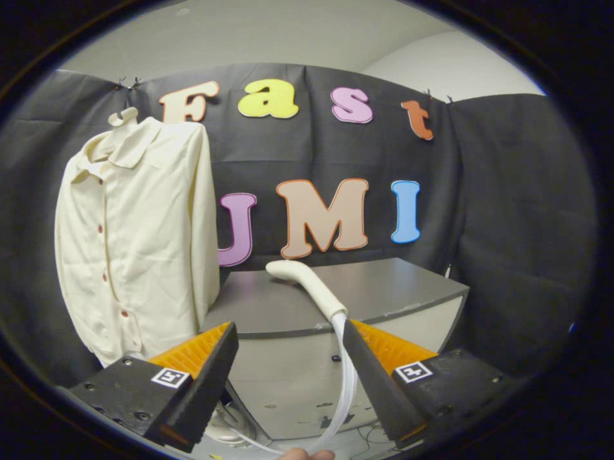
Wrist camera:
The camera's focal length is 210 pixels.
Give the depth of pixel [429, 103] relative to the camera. Its depth is about 75.7 cm.
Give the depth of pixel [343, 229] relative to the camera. Its depth is about 76.2 cm.
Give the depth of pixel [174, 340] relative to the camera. Its depth is about 24.6 cm.
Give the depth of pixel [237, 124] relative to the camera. Its depth is about 60.6 cm.
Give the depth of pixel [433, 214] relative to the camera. Its depth is about 82.3 cm.
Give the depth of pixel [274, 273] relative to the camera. Its depth is about 51.3 cm.
